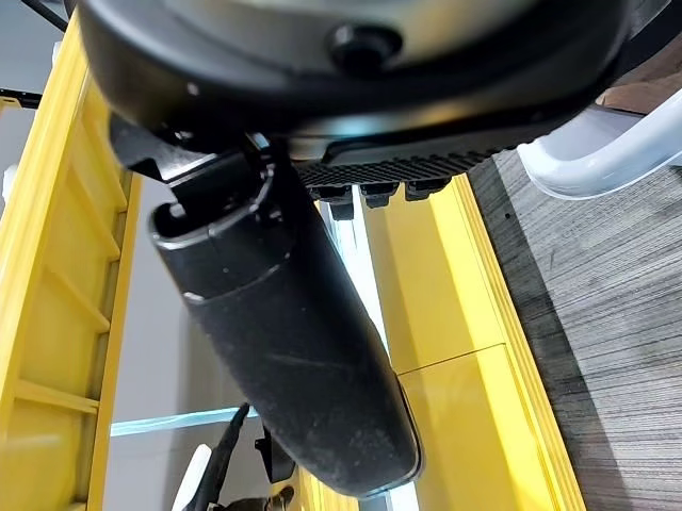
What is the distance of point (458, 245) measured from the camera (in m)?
0.72

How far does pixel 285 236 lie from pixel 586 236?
0.76 m

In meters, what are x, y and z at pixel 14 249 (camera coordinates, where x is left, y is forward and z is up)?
(0.406, 0.395, 0.022)

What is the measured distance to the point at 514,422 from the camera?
58.7 centimetres

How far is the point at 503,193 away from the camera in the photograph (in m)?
0.81

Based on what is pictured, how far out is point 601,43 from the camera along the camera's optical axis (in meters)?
0.05

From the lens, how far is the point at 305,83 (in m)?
0.05

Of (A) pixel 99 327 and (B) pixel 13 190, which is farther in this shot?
(A) pixel 99 327

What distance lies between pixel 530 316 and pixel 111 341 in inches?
37.02

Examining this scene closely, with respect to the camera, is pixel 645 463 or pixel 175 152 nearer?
pixel 175 152

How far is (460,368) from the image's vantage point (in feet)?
2.34

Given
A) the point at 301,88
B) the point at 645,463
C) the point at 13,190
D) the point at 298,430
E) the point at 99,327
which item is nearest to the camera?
the point at 301,88

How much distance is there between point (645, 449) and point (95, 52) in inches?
32.98

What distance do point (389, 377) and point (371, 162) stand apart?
0.06m

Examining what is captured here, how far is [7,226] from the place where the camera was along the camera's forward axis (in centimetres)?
40.2

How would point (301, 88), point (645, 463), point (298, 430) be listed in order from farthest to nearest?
point (645, 463), point (298, 430), point (301, 88)

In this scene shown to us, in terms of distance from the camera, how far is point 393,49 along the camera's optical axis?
0.05 m

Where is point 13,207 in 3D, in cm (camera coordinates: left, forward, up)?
(42.7, 41.3, 7.9)

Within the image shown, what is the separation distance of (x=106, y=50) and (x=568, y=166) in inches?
11.24

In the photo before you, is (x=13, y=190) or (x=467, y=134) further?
(x=13, y=190)

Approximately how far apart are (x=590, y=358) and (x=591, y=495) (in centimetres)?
27.4

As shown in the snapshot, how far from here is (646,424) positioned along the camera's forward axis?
0.55 m

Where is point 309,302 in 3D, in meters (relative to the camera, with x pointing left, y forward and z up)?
(0.006, 0.067, -0.008)
